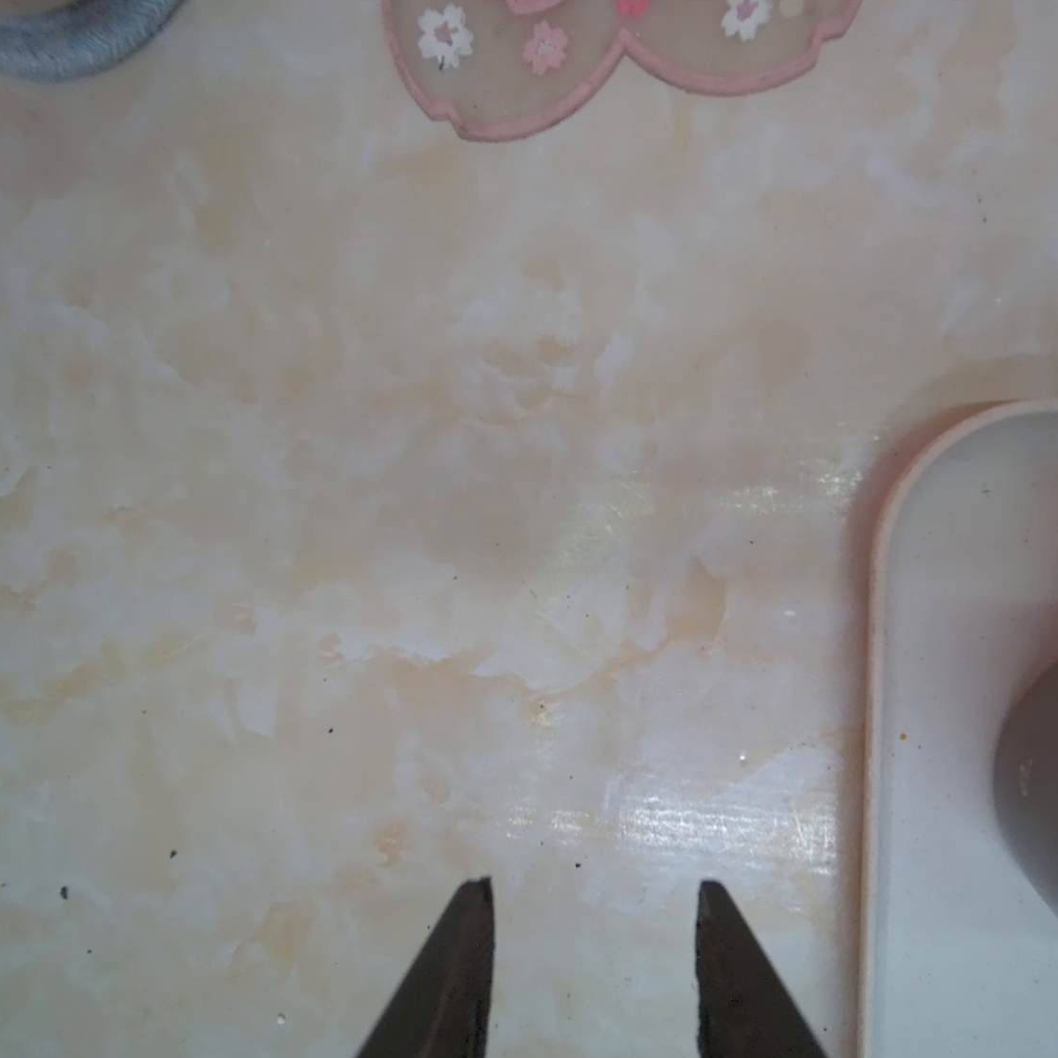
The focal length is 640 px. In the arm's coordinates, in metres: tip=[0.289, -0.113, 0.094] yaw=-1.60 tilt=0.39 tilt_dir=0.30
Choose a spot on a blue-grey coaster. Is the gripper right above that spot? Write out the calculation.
Blue-grey coaster: pixel (81, 39)
Spot straight below the gripper: (632, 710)
Offset right in the image ≈ -0.148 m
Offset up in the image ≈ 0.170 m
Image right, in the arm's axes = (cos(yaw), sin(yaw)) = (cos(-1.60), sin(-1.60)) = (-0.029, -1.000)
Image up, in the arm's axes = (-sin(yaw), cos(yaw)) = (1.000, -0.029)
Move = offset right · image right + offset up · image up = -0.148 · (-0.029, -1.000) + 0.170 · (1.000, -0.029) = (0.174, 0.143) m
New position = tip + move = (0.289, -0.113) + (0.174, 0.143) = (0.463, 0.030) m
Distance to move = √(0.174² + 0.143²) = 0.225 m
Lined up (within 0.02 m)? 0.225 ≥ 0.02, so no
